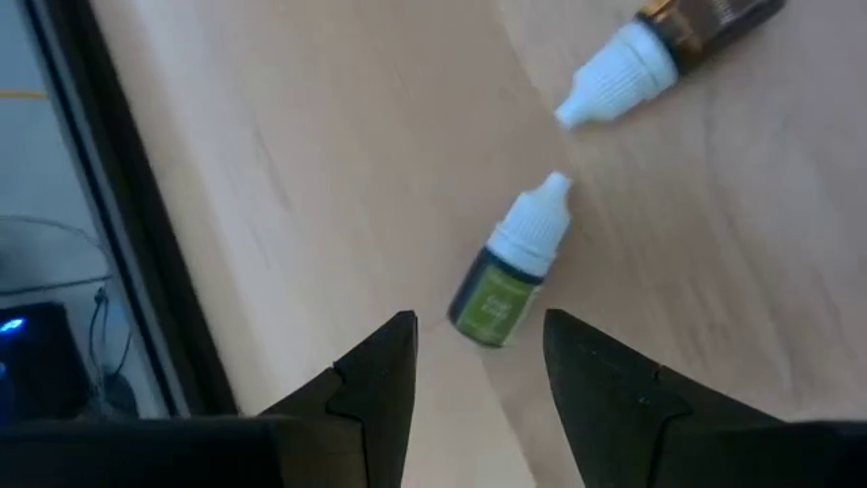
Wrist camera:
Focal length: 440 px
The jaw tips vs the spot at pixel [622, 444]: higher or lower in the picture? higher
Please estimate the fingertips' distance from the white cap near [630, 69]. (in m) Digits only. 0.069
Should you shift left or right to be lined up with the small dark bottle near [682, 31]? right
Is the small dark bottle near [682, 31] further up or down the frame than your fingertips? up
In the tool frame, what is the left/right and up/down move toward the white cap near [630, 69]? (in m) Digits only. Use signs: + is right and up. (0.033, 0.060)
